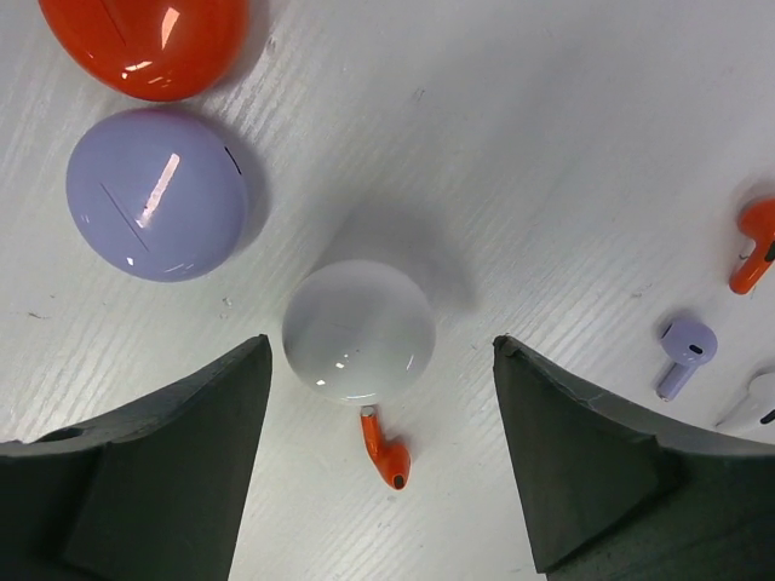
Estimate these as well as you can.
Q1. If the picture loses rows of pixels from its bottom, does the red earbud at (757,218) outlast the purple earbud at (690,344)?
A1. Yes.

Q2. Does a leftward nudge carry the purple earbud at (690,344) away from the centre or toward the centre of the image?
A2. Toward the centre.

